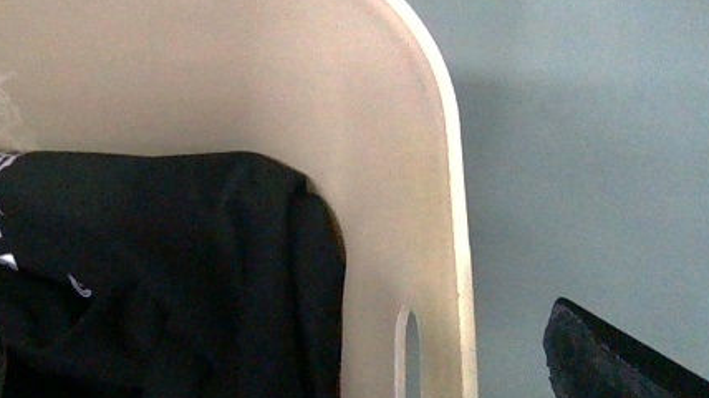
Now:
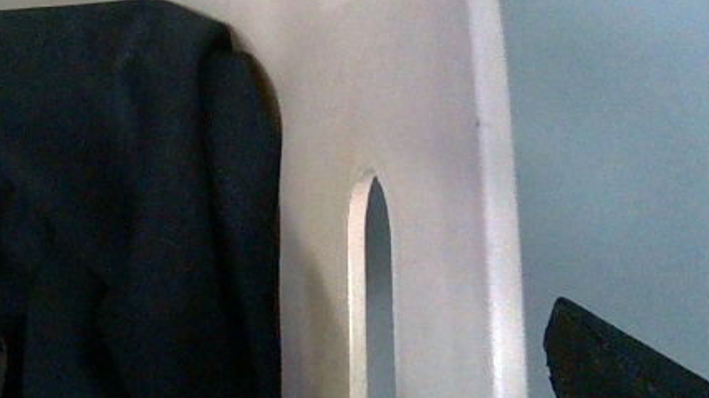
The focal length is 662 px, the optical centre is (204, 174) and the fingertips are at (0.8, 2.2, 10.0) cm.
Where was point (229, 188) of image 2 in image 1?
[307, 298]
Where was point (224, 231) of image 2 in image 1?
[303, 330]
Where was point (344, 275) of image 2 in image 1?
[392, 367]
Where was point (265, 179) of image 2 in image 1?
[333, 294]
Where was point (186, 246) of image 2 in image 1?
[275, 340]
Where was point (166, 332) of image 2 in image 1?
out of view
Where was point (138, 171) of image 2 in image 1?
[239, 281]
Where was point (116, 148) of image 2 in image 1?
[222, 262]
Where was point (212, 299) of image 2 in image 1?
[294, 380]
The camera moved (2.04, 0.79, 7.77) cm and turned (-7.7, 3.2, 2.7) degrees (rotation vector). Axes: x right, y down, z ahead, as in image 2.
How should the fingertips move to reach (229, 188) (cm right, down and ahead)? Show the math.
In image 1: (307, 298)
Lens distortion: small
Without the rotation = (307, 298) rotated by (7.7, -3.2, -2.7) degrees = (272, 203)
Disparity in x = 272 - 229 = 43 px
Pixels from centre = 272 - 204 = 68 px
Depth = (focal length * move right - pixels from centre * move ahead) / disparity = (662 * 2.04 - 68 * 7.77) / 43 = (1350.48 - 528.36) / 43 = 822.12 / 43 = 19.1 cm
Right of the camera = (x - centre x) * depth / focal length = (229 - 204) * 19.1 / 662 = 0.7 cm
Down from the camera = (y - centre y) * depth / focal length = (188 - 174) * 19.1 / 662 = 0.4 cm
From the fingertips = (right, down, depth) - fingertips = (0.7, 0.4, 19.1) - (0.8, 2.2, 10.0) = (-0.1, -1.8, 9.1) cm
Would closing now pinch that exact spot? no
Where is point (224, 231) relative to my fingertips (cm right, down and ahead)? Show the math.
In image 1: (303, 330)
Lens distortion: small
Without the rotation = (303, 330) rotated by (7.7, -3.2, -2.7) degrees = (269, 234)
Disparity in x = 269 - 224 = 45 px
Pixels from centre = 269 - 204 = 65 px
Depth = (focal length * move right - pixels from centre * move ahead) / disparity = (662 * 2.04 - 65 * 7.77) / 45 = (1350.48 - 505.05) / 45 = 845.43 / 45 = 18.8 cm
Right of the camera = (x - centre x) * depth / focal length = (224 - 204) * 18.8 / 662 = 0.6 cm
Down from the camera = (y - centre y) * depth / focal length = (231 - 174) * 18.8 / 662 = 1.6 cm
From the fingertips = (right, down, depth) - fingertips = (0.6, 1.6, 18.8) - (0.8, 2.2, 10.0) = (-0.2, -0.6, 8.8) cm
Would closing now pinch that exact spot? no
